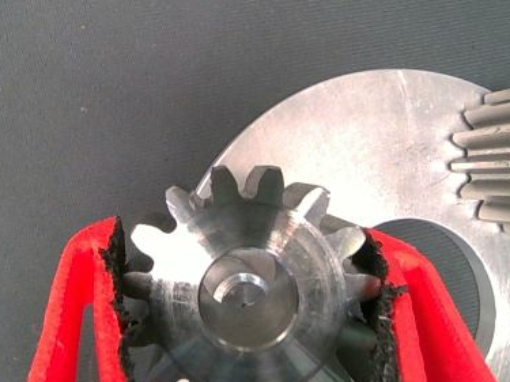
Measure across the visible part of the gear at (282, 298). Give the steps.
True size ≈ 3.7 cm
Opposite edges: (148, 303), (376, 296)
Size in the image = √((376 − 148)² + (303 − 296)²) = 228 px
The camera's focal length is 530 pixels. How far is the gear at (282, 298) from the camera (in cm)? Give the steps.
Depth = focal length × true size ÷ size in the image = 530 × 3.7 ÷ 228 = 8.6 cm
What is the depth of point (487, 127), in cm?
14.3
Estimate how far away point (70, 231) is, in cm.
14.5
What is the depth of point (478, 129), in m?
0.14
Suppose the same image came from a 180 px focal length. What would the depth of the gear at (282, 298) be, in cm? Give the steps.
Depth = focal length × true size ÷ size in the image = 180 × 3.7 ÷ 228 = 2.9 cm
